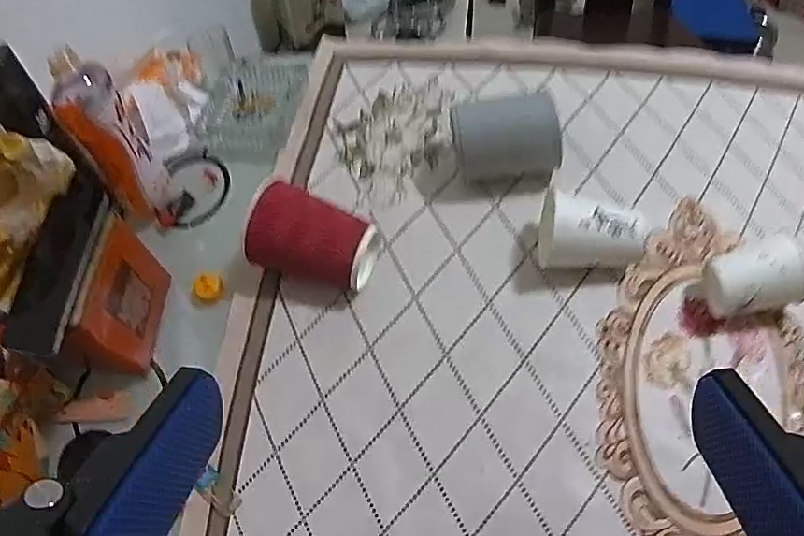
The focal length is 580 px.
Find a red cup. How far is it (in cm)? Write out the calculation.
Pixel: (307, 237)
Endpoints: (294, 280), (327, 200)
Apparent size = √((327 − 294)² + (280 − 200)²) = 87 px
True size ≈ 7.9 cm
Depth = focal length × true size ÷ apparent size = 580 × 7.9 ÷ 87 = 52.7 cm
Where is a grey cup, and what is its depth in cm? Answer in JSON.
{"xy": [508, 137], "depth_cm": 55.4}
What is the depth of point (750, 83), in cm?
68.7
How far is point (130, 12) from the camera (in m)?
0.694
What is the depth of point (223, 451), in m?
0.450
